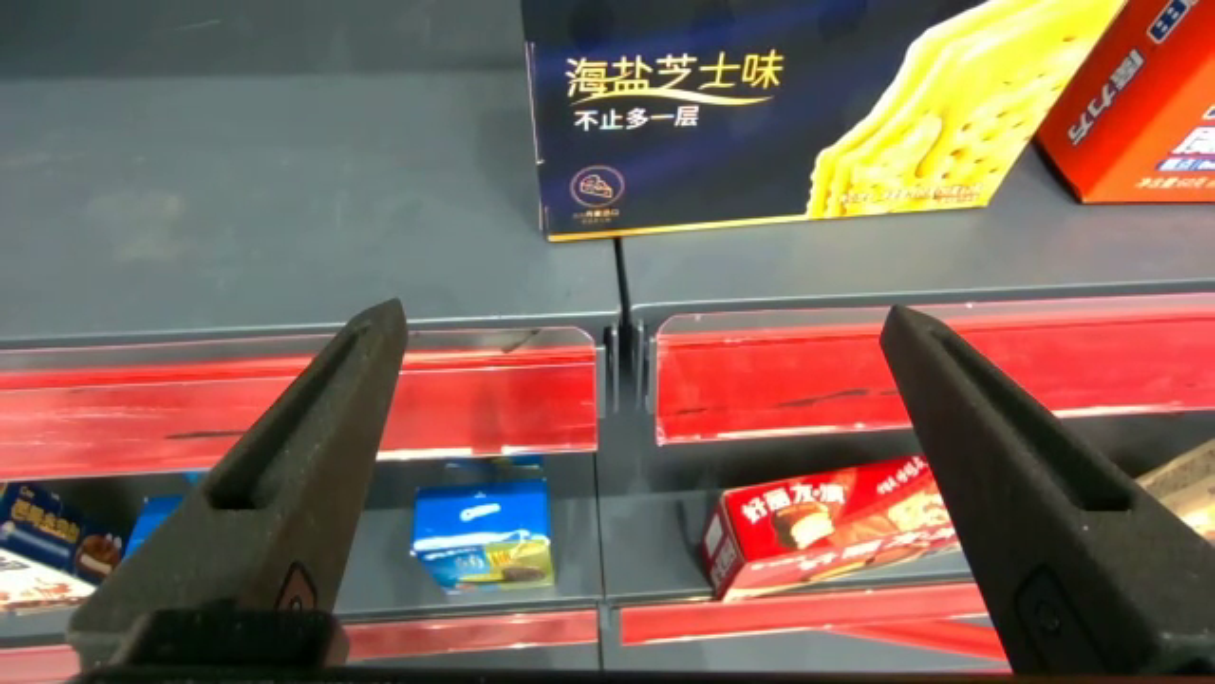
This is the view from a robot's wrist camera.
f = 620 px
How much is the width of the dark blue cracker box at (483,542)?
[A] 97 millimeters
[B] 23 millimeters
[C] 48 millimeters
Answer: A
